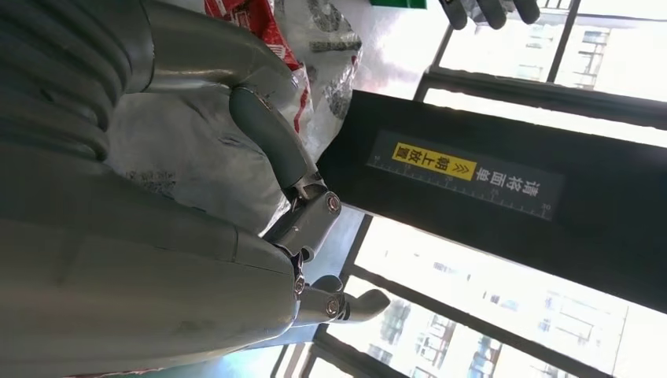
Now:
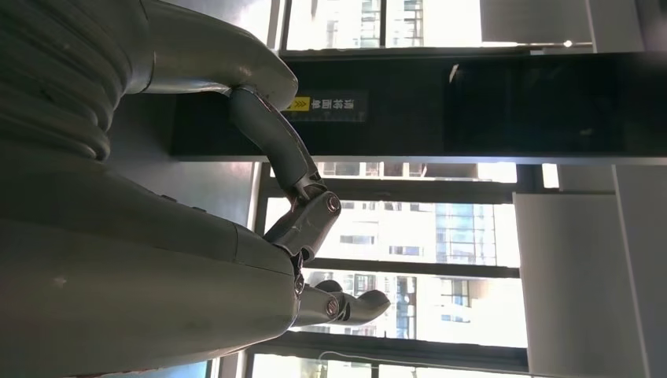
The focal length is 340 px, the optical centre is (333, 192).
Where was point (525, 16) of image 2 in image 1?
out of view
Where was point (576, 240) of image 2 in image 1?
out of view
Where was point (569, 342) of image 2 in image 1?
out of view
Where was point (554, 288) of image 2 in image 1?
out of view
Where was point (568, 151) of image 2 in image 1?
out of view
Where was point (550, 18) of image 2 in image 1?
out of view
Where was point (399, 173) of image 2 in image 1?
hidden
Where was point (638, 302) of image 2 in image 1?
out of view
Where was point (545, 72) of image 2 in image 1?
out of view
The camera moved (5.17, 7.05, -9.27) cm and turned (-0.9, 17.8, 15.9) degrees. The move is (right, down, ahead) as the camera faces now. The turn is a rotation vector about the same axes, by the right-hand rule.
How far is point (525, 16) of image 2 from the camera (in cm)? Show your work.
In image 1: out of view, so can't triangulate
Depth by eye ≈ 174.5 cm
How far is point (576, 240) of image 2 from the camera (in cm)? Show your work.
In image 1: out of view, so can't triangulate
Depth by eye ≈ 160.4 cm
